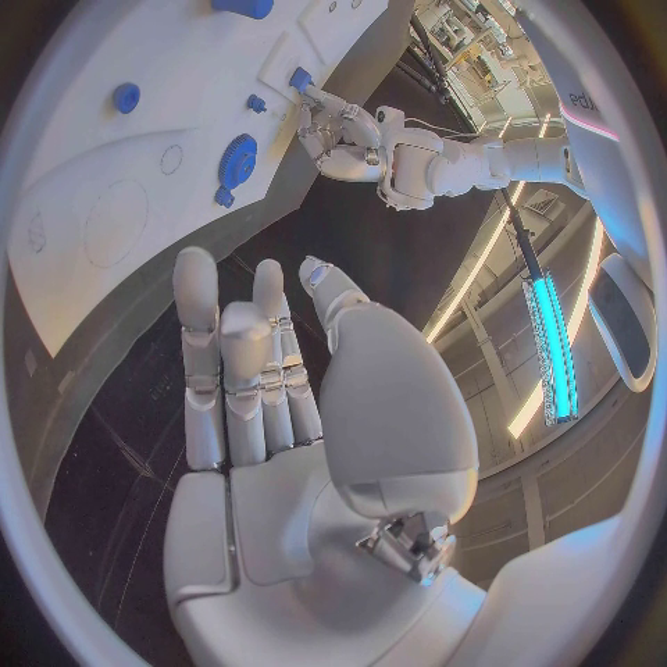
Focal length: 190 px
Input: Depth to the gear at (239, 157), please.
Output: 0.170 m.
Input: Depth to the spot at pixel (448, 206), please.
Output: 1.012 m.
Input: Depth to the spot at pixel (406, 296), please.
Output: 1.268 m.
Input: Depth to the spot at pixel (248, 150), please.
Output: 0.174 m.
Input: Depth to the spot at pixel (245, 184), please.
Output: 0.250 m.
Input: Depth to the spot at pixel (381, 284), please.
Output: 1.212 m.
